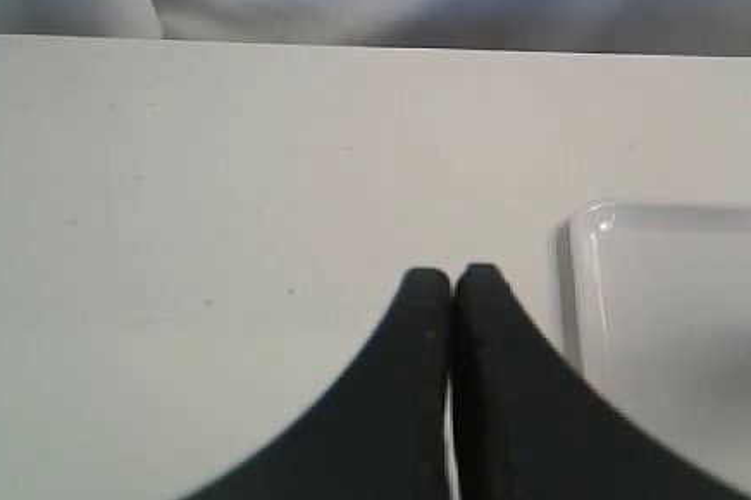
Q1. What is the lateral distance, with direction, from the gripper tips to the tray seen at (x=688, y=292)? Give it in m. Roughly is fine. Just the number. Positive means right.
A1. 0.13

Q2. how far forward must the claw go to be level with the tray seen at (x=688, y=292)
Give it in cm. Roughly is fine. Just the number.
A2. 29

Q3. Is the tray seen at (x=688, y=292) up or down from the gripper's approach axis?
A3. down

